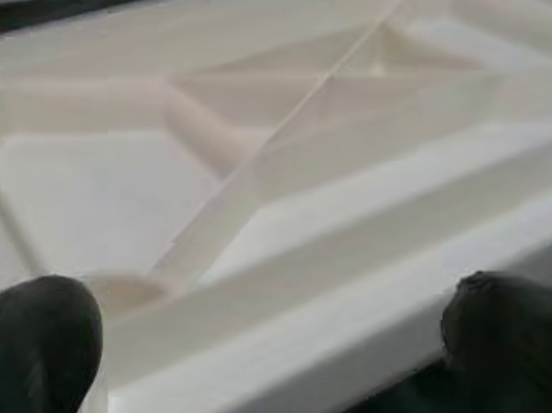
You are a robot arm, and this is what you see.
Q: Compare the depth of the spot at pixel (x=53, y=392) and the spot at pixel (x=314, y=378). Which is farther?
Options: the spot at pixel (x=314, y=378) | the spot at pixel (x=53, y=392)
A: the spot at pixel (x=314, y=378)
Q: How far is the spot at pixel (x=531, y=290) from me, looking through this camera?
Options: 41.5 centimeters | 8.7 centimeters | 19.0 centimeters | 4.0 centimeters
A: 8.7 centimeters
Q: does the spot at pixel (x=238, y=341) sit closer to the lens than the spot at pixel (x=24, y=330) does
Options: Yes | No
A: No
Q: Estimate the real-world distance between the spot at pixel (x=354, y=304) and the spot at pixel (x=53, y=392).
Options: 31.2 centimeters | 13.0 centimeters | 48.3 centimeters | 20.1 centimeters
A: 13.0 centimeters
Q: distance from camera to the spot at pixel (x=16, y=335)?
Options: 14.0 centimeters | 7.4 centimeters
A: 7.4 centimeters
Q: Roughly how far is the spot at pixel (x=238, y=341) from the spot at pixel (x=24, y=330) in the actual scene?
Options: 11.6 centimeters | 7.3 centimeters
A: 11.6 centimeters
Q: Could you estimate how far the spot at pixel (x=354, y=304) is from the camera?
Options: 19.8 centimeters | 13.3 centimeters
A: 19.8 centimeters
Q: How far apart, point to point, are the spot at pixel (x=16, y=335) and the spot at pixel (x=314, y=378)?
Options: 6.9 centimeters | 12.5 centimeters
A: 12.5 centimeters
